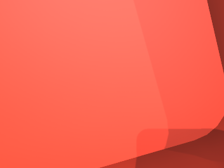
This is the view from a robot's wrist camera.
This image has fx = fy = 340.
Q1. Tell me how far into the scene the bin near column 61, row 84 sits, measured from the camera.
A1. 26 centimetres

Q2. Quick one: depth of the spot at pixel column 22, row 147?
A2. 27 centimetres

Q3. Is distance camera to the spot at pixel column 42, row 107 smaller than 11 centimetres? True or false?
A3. false

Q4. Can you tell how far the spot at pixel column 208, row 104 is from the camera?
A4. 27 centimetres

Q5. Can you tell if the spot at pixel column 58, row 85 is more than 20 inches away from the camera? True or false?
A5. false

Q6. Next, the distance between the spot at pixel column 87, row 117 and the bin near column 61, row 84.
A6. 3 centimetres

